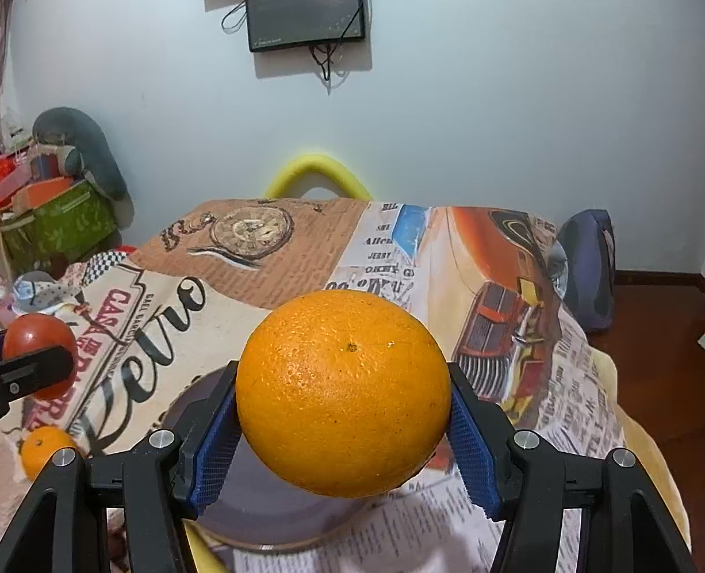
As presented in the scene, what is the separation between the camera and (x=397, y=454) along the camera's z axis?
8.0cm

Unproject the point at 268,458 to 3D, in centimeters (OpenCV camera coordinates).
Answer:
(-2.2, 4.6, 8.4)

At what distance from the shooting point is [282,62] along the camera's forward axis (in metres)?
1.05

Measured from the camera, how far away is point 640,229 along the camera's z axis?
1.22 meters

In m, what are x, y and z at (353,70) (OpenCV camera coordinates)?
(0.008, -0.733, 1.051)

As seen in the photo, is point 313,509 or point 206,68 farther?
point 206,68

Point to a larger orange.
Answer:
[42, 451]

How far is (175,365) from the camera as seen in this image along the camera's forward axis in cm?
34.8

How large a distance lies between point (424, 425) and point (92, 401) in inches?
14.42

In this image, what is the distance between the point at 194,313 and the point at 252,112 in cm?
102.1

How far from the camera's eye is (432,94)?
1070mm

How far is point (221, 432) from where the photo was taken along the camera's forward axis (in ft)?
0.27

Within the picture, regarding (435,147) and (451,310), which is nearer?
(451,310)

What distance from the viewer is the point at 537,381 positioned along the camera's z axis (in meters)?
0.31

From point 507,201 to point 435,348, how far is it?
1.34 meters

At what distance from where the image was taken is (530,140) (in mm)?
1108

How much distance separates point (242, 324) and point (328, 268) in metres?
0.14
